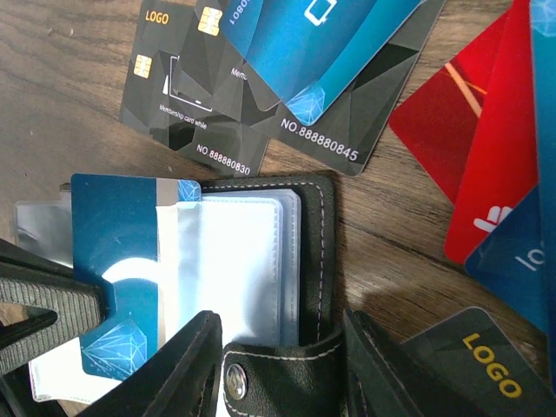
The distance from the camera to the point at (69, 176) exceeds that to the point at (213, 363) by 9.8cm.
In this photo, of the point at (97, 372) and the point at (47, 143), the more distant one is the point at (47, 143).
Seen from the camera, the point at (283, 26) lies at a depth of 10.3cm.
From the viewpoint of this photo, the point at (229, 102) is 11.8cm away.
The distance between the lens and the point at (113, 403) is 5.2cm.
